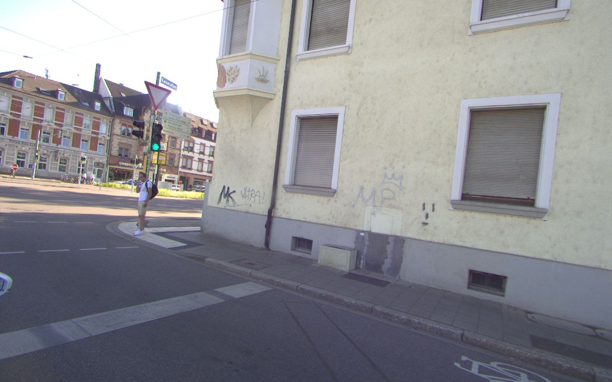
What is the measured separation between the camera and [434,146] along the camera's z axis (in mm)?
6344

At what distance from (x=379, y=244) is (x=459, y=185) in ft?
6.47

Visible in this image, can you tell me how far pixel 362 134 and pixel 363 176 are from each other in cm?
94

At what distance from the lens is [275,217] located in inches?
326

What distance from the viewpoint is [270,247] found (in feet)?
27.0

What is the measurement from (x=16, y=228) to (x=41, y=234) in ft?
3.00

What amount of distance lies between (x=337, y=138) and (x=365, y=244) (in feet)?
8.06

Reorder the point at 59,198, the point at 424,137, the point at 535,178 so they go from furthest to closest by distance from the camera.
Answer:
1. the point at 59,198
2. the point at 424,137
3. the point at 535,178

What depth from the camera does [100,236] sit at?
800cm

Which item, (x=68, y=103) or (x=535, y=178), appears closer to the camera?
(x=535, y=178)

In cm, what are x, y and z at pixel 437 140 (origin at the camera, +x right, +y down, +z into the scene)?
(262, -114, 634)

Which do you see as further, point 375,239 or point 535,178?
point 375,239

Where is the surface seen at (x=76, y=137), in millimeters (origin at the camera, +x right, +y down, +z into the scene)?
(-36426, -9528, 49628)

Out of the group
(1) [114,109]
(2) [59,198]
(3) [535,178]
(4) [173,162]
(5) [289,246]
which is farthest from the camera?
(4) [173,162]

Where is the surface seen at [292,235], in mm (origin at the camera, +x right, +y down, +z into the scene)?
(-372, 867, 7929)

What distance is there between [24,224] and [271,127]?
6.93 metres

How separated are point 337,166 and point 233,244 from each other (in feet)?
11.5

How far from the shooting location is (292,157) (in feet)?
26.8

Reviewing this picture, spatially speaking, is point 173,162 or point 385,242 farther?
point 173,162

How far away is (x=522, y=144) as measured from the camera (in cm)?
572

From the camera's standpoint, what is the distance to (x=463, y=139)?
6.09 meters

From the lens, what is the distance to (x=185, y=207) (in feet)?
72.7

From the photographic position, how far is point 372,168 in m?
7.03
